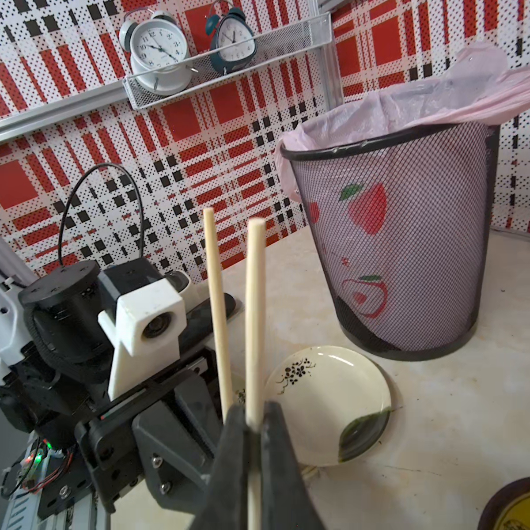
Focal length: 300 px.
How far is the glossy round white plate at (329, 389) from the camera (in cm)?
36.6
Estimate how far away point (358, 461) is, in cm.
30.4
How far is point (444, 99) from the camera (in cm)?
37.0
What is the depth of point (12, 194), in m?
0.584
